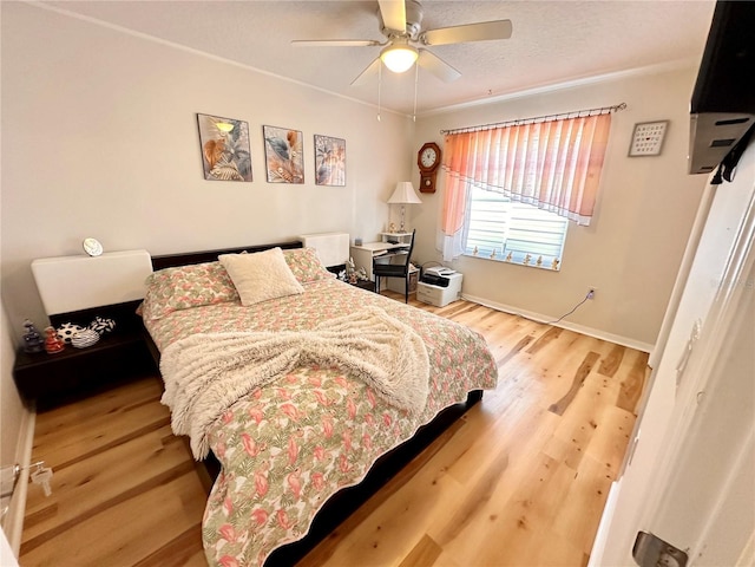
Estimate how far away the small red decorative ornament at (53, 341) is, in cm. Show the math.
Opposite edges: (51, 326), (51, 354)
Actual size ≈ 18.3 cm
Apparent size = 354 − 326 = 28 px
Focal length ≈ 300 px
Distance = focal length × actual size / apparent size = 300 × 18.3 / 28 = 196.1 cm
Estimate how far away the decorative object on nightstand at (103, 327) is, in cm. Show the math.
Opposite edges: (87, 326), (116, 326)
Actual size ≈ 20.8 cm
Apparent size = 116 − 87 = 29 px
Distance = focal length × actual size / apparent size = 300 × 20.8 / 29 = 215.2 cm
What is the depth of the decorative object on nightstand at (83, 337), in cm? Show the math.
Opposite edges: (70, 343), (99, 334)
Actual size ≈ 20.2 cm
Apparent size = √((99 − 70)² + (343 − 334)²) = 30 px
Distance = focal length × actual size / apparent size = 300 × 20.2 / 30 = 202.0 cm
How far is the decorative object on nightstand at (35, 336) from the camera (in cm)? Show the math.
Opposite edges: (27, 319), (31, 353)
Actual size ≈ 21.7 cm
Apparent size = √((31 − 27)² + (353 − 319)²) = 34 px
Distance = focal length × actual size / apparent size = 300 × 21.7 / 34 = 191.5 cm
